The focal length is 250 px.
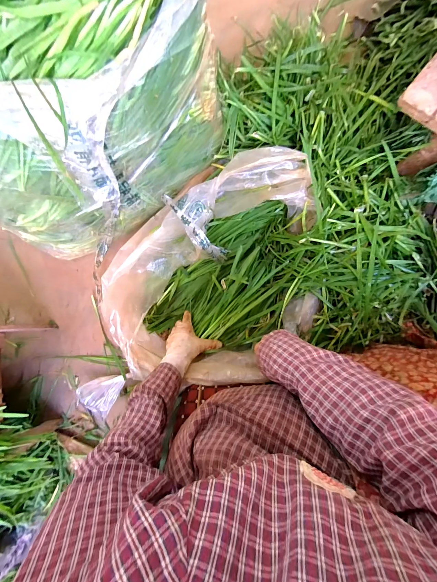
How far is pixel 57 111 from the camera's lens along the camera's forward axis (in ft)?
0.932

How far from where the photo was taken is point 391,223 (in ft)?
1.778

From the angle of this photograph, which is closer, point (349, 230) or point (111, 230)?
point (349, 230)

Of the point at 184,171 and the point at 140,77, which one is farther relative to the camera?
the point at 184,171

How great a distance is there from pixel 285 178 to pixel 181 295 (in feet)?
1.197

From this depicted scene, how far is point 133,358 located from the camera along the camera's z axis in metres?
0.516

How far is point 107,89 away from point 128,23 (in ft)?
0.204

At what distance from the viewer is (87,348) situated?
0.706 m

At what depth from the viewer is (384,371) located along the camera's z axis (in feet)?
1.268

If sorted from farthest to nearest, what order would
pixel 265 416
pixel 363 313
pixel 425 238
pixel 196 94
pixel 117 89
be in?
pixel 425 238 > pixel 363 313 > pixel 196 94 > pixel 265 416 > pixel 117 89

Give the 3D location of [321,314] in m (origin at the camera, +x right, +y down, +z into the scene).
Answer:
(0.219, 0.050, 0.530)

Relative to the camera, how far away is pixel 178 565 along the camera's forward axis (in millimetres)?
145

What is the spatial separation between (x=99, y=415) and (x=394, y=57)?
3.673 ft

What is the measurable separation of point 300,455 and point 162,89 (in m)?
0.506

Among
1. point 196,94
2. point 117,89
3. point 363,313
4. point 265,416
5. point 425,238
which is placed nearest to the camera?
point 117,89

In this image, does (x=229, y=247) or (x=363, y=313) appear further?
(x=229, y=247)

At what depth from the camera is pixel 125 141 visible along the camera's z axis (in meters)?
0.362

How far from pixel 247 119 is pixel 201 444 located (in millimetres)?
626

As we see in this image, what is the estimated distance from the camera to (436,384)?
1.050 ft

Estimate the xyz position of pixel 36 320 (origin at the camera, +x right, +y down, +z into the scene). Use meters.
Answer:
(-0.527, 0.085, 0.723)

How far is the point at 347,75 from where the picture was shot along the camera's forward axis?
58.1 centimetres

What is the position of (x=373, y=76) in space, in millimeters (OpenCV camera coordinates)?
(346, -481, 559)

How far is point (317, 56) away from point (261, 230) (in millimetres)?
361
